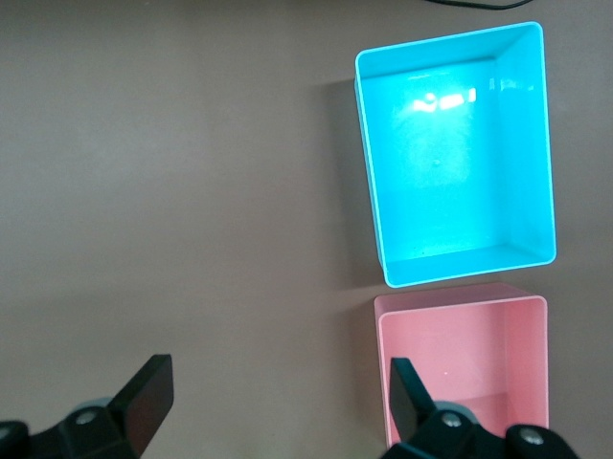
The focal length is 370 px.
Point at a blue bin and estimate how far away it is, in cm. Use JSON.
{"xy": [452, 107], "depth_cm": 57.3}
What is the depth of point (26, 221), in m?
0.604
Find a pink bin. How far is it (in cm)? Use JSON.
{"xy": [473, 339], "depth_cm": 62.9}
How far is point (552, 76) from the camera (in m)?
0.562
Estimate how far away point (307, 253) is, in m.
0.609
